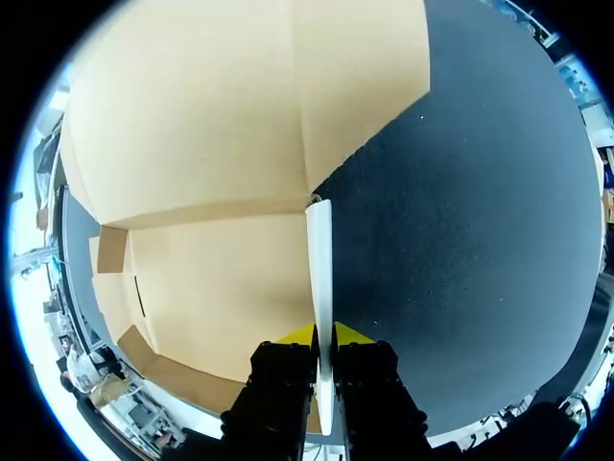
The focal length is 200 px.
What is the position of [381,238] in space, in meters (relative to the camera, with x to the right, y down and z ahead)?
(0.033, -0.004, 0.109)

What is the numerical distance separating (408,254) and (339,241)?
0.133ft

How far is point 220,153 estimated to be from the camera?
11.3 cm

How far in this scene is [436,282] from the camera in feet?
0.35

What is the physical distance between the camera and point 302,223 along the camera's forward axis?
115 mm

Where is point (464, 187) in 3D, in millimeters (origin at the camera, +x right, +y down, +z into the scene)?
(88, -36, 98)

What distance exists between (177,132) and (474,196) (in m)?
0.21

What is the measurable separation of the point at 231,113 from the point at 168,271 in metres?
0.12

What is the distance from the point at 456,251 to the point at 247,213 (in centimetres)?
13.0

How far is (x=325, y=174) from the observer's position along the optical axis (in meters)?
0.11

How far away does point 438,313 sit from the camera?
0.11m

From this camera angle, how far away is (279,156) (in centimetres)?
11.0

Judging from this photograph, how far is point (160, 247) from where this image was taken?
11.6cm

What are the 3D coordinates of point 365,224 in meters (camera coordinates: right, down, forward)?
(0.024, -0.012, 0.109)

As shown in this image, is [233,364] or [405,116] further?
[233,364]

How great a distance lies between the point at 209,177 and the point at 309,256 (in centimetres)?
8.7

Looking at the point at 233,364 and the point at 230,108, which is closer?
the point at 230,108

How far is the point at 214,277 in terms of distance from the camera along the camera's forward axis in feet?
0.41

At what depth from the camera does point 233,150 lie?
0.369ft

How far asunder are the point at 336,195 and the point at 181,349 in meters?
0.18
